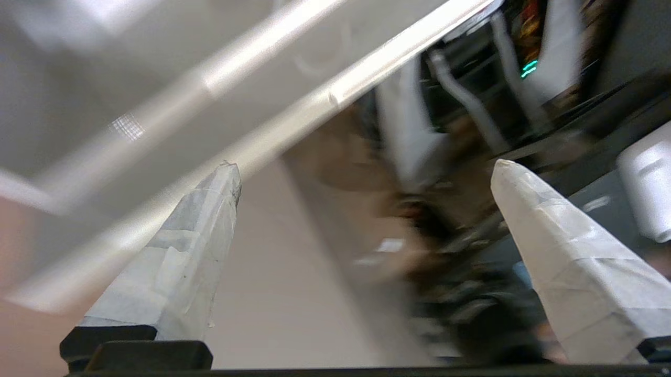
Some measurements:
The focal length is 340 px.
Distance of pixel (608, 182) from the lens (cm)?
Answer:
36.3
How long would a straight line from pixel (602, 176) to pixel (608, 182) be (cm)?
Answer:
1.0
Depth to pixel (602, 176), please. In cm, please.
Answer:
36.2
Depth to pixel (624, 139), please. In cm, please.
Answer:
36.9
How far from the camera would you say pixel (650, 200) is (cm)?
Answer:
36.7
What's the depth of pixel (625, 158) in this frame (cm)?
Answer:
36.0
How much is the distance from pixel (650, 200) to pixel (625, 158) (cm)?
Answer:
5.7
